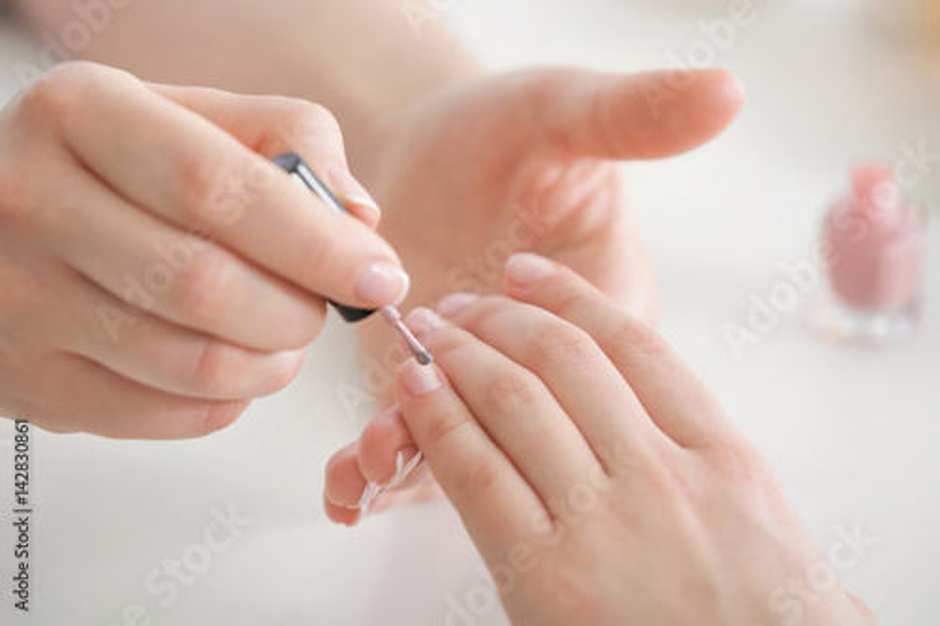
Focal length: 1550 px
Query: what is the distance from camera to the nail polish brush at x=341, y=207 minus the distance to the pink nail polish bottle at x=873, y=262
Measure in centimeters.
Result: -17.4
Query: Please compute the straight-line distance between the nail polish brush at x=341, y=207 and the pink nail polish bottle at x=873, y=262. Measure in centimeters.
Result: 24.3
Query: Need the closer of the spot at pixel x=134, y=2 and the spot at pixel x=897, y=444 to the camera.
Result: spot at pixel x=897, y=444
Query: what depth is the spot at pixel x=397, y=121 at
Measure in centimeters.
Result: 55.3
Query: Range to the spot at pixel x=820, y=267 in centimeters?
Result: 55.7
